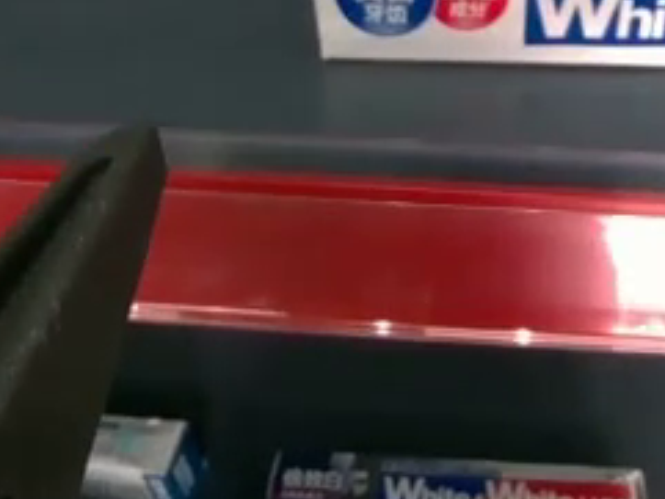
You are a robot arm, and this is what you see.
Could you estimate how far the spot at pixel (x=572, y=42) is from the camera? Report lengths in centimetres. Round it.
Depth: 24 cm.

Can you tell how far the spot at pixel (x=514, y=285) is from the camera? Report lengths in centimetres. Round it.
It's 22 cm away.

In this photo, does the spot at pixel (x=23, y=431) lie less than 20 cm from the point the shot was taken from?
yes

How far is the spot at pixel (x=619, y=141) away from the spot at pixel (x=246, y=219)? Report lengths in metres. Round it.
Around 0.09 m, point to point.

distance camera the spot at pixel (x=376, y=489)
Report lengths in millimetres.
It's 563 mm away.

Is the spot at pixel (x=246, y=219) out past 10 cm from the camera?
yes

